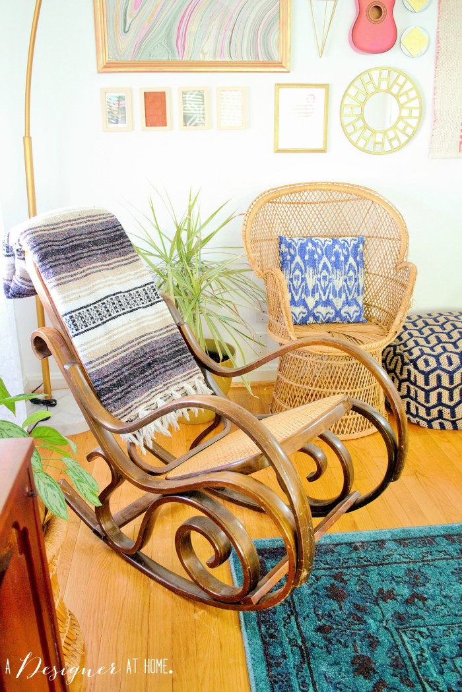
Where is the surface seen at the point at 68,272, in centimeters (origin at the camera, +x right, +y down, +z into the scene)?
(-48, -22, 169)

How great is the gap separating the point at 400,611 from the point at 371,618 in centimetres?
9

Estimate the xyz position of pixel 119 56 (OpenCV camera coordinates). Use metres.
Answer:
(-0.52, -1.34, 2.64)

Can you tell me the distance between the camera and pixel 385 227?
2.78m

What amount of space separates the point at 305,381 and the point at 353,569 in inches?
38.1

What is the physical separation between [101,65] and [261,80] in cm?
75

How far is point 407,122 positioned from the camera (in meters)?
2.82

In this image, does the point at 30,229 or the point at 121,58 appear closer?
the point at 30,229

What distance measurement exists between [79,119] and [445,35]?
178 cm

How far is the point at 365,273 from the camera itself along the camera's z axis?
2.81 m

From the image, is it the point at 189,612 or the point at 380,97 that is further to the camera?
the point at 380,97

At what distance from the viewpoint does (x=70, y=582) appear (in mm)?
1714

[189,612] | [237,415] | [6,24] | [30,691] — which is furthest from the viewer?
[6,24]

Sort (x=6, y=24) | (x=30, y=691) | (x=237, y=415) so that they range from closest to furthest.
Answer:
1. (x=30, y=691)
2. (x=237, y=415)
3. (x=6, y=24)

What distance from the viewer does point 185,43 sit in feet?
8.73

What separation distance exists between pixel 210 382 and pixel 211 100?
5.00ft

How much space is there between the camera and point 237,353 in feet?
10.1

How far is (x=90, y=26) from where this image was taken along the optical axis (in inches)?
103

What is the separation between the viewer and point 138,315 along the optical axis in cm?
184

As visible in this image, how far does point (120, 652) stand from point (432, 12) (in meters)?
2.94

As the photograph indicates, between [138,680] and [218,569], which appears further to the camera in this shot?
[218,569]

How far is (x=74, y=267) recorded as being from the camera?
5.61 ft

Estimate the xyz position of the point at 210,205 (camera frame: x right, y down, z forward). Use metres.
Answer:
(-0.10, -0.71, 2.89)
